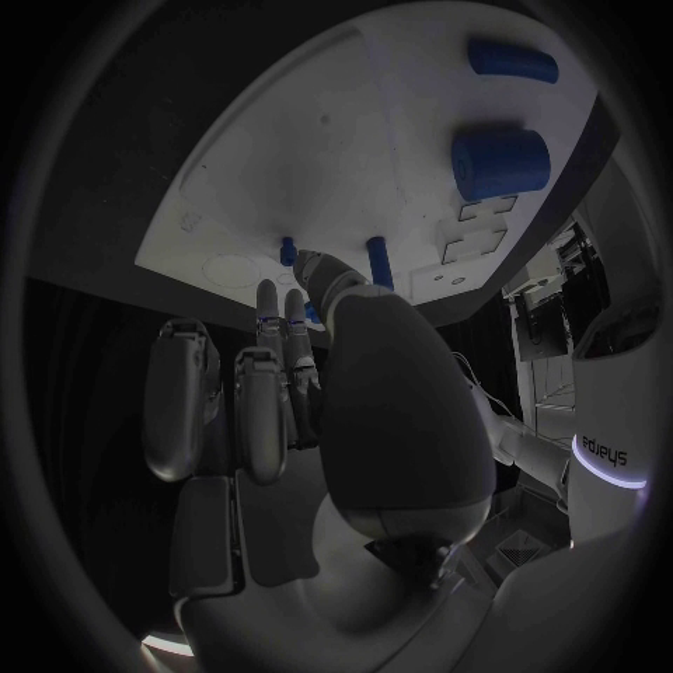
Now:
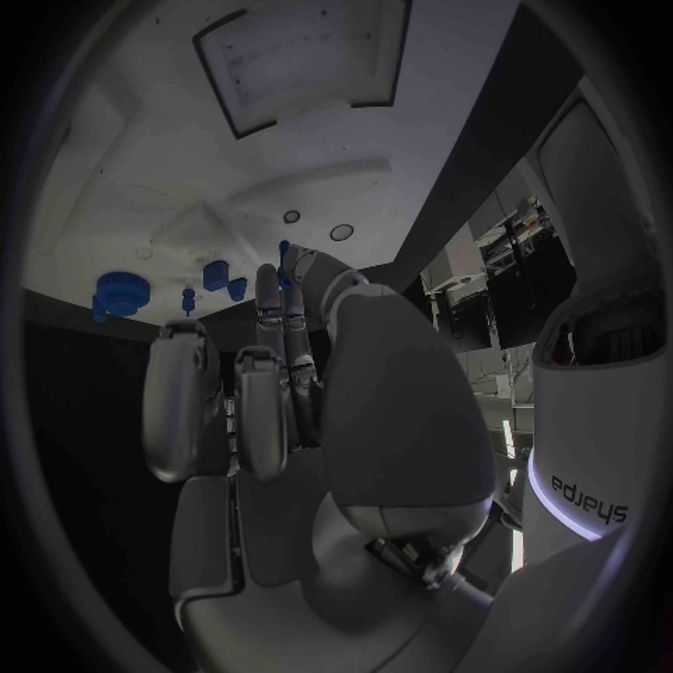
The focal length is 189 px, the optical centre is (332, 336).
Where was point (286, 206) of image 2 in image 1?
[438, 273]
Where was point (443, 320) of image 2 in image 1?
[521, 324]
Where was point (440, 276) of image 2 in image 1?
[518, 280]
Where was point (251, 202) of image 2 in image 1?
[424, 272]
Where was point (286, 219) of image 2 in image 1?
[435, 277]
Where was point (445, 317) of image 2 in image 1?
[523, 321]
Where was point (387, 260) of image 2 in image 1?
[478, 287]
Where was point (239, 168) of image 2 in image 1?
[424, 260]
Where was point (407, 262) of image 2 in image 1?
[490, 286]
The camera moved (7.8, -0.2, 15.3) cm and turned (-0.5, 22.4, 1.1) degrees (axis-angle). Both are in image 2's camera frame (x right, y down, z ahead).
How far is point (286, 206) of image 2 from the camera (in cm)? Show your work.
In image 1: (438, 273)
Lens distortion: too large to triangulate
Estimated depth ≈ 11.8 cm
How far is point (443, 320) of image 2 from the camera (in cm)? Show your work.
In image 1: (521, 324)
Lens distortion: too large to triangulate
Estimated depth ≈ 161.6 cm
